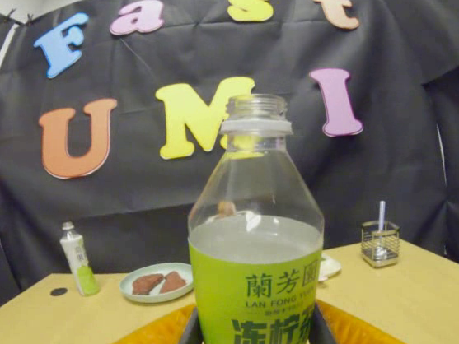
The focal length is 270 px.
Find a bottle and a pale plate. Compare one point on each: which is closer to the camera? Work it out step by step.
Bottle: at (255, 218), depth: about 9.7 cm
Pale plate: at (164, 267), depth: about 64.6 cm
Compare the depths: 9.7 < 64.6
Closer to the camera: bottle
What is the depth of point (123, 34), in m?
0.693
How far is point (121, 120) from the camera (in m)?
0.731
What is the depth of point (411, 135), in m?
0.868
